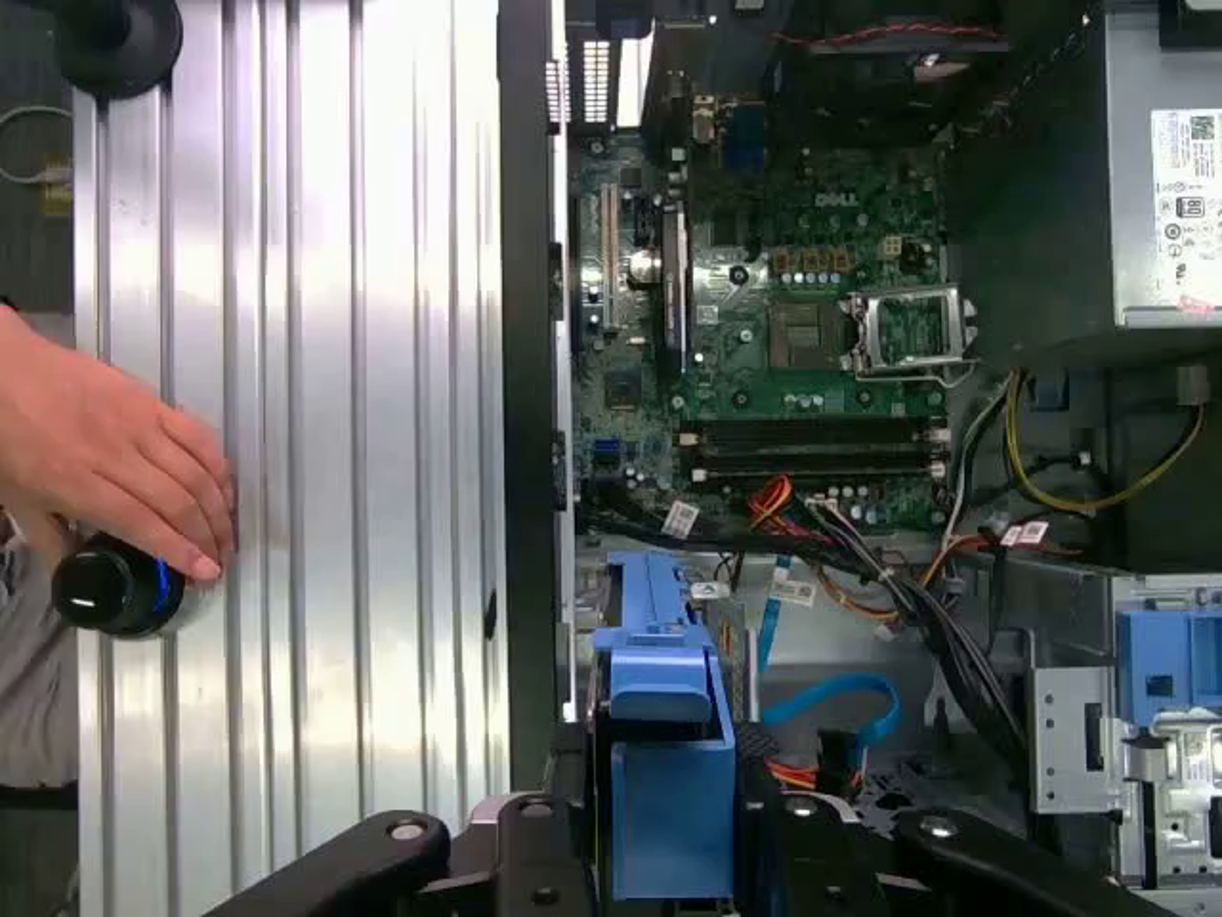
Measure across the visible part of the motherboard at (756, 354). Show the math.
Real size ≈ 21.1 cm
Endpoints: (747, 496), (771, 151)
Apparent size = sqrt((771 - 747)^2 + (496 - 151)^2) = 346 px
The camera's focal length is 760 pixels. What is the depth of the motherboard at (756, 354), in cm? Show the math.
Distance from the camera = focal length * real size / apparent size = 760 * 21.1 / 346 = 46.3 cm
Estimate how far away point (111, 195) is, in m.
0.472
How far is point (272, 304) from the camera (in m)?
0.472
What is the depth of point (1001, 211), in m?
0.406
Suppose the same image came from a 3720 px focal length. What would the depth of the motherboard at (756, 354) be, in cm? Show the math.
Distance from the camera = focal length * real size / apparent size = 3720 * 21.1 / 346 = 226.9 cm
